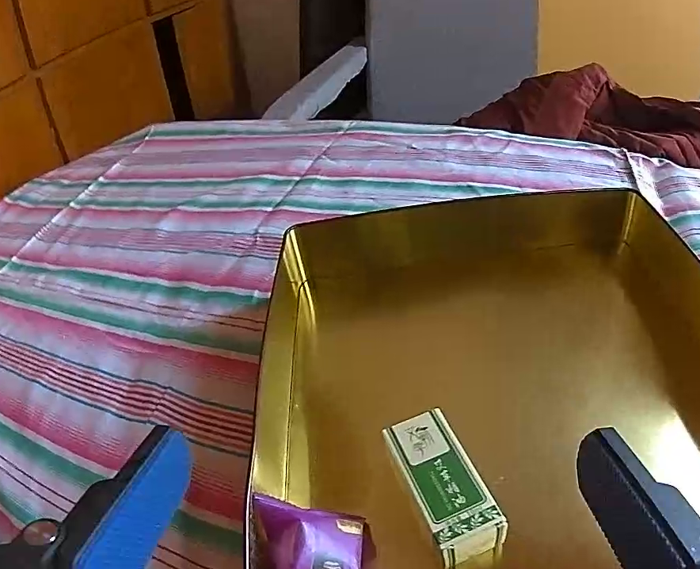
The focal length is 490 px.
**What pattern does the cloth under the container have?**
It has stripes in pink, green and white, with some thin darker lines.

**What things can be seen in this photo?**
There is a shiny container with a small box and a shiny packet in it, two gripper fingers, a large cloth, some bunched-up fabric and wooden panels.

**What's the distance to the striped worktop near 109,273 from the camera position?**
43.7 centimeters

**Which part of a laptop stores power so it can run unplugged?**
The battery

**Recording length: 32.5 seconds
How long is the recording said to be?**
The recording is said to be 32.5 seconds long.

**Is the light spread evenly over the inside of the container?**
No, there is a bright glare near the right side while other parts are darker.

